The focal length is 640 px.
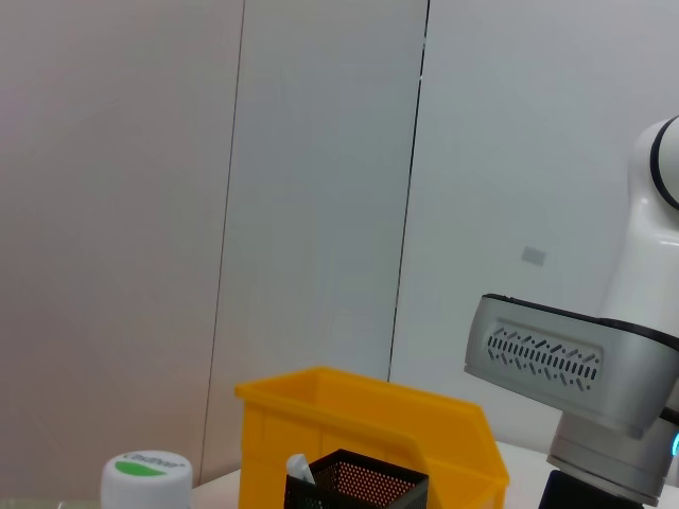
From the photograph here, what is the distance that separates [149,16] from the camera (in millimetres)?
545

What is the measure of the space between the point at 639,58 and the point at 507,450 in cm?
53.2

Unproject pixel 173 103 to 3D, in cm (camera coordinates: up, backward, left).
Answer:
(13.7, -57.7, 14.1)

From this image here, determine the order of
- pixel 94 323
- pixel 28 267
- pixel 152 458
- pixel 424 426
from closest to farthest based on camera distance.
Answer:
pixel 152 458 < pixel 28 267 < pixel 94 323 < pixel 424 426

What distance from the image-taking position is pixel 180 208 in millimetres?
598

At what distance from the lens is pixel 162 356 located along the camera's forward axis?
60.0 cm

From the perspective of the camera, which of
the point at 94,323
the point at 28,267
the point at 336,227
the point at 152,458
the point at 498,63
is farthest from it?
the point at 498,63

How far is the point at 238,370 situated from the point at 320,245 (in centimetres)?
19.4

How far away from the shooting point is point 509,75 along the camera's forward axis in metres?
0.91

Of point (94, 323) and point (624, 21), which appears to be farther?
point (624, 21)

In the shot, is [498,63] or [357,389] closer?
[357,389]

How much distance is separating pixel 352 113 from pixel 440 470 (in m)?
0.45

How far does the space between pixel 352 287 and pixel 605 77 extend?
1.405 feet

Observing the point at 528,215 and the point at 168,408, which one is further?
the point at 528,215

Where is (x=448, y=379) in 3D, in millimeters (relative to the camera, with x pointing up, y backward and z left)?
(-178, -948, -169)

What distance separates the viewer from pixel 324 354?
2.744 feet

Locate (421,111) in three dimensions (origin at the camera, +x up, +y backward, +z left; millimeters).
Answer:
(220, -976, -135)

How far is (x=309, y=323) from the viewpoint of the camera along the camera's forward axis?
0.80 metres

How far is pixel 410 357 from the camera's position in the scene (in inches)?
38.52

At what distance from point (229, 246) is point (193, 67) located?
17.7cm

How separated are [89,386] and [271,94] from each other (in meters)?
0.35

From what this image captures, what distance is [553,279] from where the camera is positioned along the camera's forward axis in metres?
0.88

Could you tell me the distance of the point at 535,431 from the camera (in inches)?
34.81
